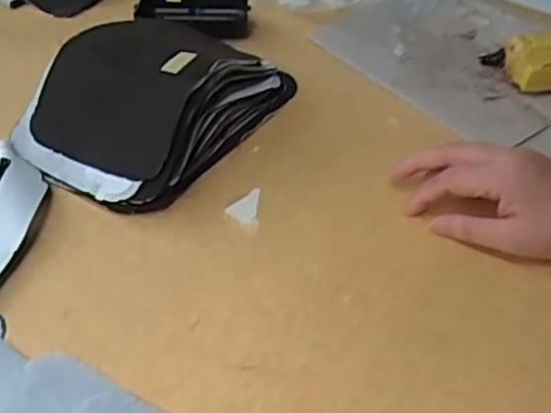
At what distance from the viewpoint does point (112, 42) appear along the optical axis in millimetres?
507

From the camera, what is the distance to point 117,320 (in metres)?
0.417

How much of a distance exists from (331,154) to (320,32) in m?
0.167

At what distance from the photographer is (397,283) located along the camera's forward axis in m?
0.438

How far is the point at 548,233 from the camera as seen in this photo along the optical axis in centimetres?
42.5

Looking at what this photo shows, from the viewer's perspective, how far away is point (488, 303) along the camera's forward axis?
426mm

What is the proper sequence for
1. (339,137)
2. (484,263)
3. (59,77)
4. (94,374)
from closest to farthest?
(94,374)
(484,263)
(59,77)
(339,137)

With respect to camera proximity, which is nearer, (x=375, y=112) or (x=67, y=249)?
(x=67, y=249)

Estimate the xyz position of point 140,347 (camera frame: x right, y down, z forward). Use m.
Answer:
(-0.085, 0.090, 0.402)

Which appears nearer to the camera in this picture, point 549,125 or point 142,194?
point 142,194

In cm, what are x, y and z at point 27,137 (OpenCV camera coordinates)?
(-19.4, -5.3, 50.4)

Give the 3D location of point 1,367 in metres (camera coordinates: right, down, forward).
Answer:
(-0.167, 0.098, 0.387)

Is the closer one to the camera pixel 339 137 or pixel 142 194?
pixel 142 194

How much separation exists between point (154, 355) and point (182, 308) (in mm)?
39

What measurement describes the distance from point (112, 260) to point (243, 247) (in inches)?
3.67

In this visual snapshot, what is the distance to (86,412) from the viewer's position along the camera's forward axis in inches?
14.43

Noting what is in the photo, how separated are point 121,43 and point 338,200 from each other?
0.685 feet

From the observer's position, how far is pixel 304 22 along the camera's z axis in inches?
26.55

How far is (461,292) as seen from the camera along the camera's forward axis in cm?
43.1

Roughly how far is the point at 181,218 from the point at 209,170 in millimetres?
57

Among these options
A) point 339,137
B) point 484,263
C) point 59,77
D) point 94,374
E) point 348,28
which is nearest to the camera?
point 94,374

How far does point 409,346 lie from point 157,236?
0.636ft

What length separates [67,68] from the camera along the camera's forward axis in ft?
1.620
